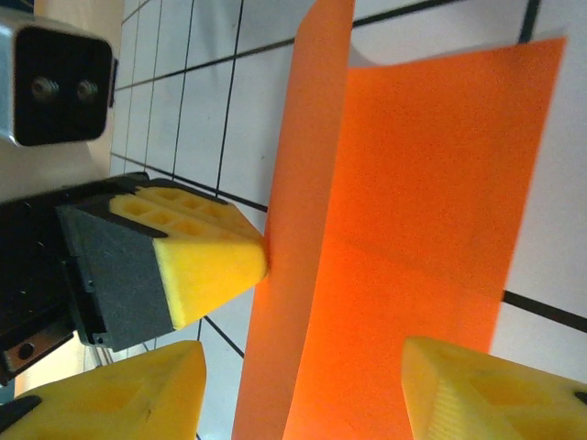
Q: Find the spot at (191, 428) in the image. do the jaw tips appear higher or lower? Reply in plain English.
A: The jaw tips are higher in the image.
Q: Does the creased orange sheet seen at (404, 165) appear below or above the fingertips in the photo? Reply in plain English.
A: The creased orange sheet seen at (404, 165) appears above the fingertips in the photo.
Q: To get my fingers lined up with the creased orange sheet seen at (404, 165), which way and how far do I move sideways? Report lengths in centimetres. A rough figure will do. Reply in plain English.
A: 4 cm to the right to line up with the creased orange sheet.
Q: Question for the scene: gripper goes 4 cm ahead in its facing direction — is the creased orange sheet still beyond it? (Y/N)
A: Y.
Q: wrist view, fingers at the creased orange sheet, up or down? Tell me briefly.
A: Up, in its own frame.
